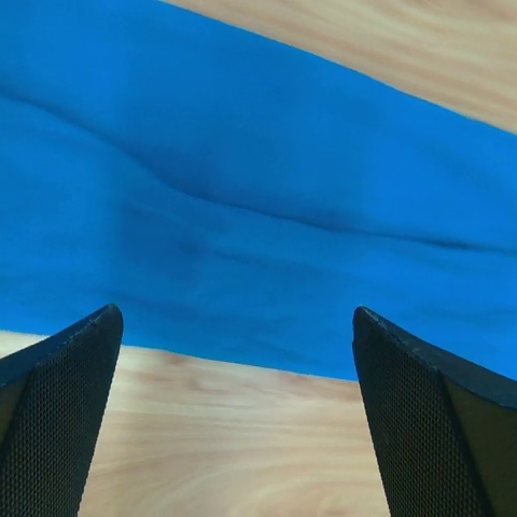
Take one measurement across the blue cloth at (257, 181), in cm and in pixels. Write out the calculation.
True size ≈ 19.4 cm
Edges: (231, 361), (278, 43)
Size in the image = √((278 - 231)² + (361 - 43)²) = 321 px
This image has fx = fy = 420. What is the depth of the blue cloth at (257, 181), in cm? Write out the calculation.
Depth = focal length · true size / size in the image = 420 · 19.4 / 321 = 25.4 cm
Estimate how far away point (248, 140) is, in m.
0.249
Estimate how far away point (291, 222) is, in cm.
26.0
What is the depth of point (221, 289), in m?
0.257
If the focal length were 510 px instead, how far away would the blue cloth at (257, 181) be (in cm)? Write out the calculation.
Depth = focal length · true size / size in the image = 510 · 19.4 / 321 = 30.8 cm
